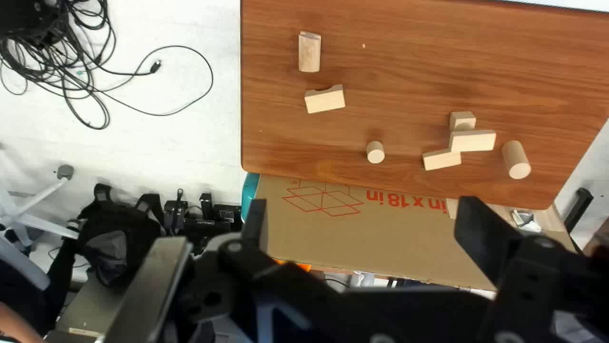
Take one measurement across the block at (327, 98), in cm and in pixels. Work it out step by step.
Actual size ≈ 6.2 cm
Edges: (305, 103), (343, 95)
Size in the image = √((343 - 305)² + (103 - 95)²) = 39 px
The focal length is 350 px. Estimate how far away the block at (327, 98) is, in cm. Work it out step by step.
Distance = focal length × actual size / size in the image = 350 × 6.2 / 39 = 55.6 cm
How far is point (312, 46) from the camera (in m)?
0.51
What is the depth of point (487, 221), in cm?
13.5
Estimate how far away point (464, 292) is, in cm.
9.5
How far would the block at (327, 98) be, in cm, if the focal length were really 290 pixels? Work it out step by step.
Distance = focal length × actual size / size in the image = 290 × 6.2 / 39 = 46.1 cm
